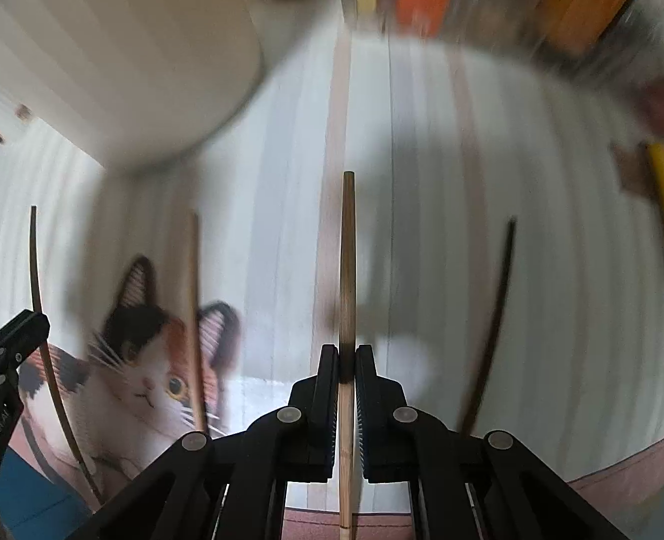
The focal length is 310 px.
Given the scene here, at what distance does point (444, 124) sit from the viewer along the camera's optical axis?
0.180 metres

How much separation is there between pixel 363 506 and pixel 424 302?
13.4 centimetres

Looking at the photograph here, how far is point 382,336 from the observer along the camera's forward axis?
16.5 centimetres

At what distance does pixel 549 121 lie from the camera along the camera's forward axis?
0.576 ft

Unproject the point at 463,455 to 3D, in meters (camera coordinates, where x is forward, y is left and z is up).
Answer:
(0.059, -0.031, -0.045)

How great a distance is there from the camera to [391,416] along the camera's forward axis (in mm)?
75

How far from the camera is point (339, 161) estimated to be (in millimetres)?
181

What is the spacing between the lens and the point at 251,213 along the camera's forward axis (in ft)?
0.595

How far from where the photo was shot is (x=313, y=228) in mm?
177

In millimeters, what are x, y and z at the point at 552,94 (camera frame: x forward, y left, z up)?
(179, -184, 151)

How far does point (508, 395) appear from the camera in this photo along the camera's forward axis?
0.504ft

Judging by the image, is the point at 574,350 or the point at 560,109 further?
the point at 560,109

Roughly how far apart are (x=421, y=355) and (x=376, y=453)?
105 millimetres

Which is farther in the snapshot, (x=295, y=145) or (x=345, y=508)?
(x=295, y=145)

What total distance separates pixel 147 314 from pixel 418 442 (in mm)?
186

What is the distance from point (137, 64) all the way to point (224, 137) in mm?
94

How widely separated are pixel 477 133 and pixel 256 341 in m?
0.194

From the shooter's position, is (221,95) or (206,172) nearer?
(221,95)

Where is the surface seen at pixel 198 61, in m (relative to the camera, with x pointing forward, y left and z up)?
(0.124, 0.072, 0.110)

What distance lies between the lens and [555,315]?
0.517ft
